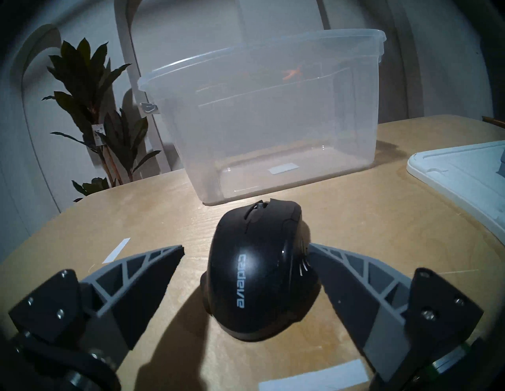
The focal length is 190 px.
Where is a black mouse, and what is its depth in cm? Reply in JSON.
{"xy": [260, 285], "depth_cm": 8.4}
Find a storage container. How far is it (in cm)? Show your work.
Position in the image: (279, 113)
Endpoints: (258, 44), (290, 186)
Apparent size = sqrt((290 - 258)**2 + (186 - 44)**2) = 146 px
Actual size ~ 15.9 cm
Depth = focal length * actual size / apparent size = 190 * 15.9 / 146 = 20.7 cm
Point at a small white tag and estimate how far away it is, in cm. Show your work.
Position in the image: (290, 166)
Endpoints: (270, 171), (296, 164)
Apparent size = sqrt((296 - 270)**2 + (171 - 164)**2) = 27 px
Actual size ~ 3.3 cm
Depth = focal length * actual size / apparent size = 190 * 3.3 / 27 = 23.2 cm
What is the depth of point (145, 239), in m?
0.21
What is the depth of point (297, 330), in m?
0.09
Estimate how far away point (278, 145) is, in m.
0.22
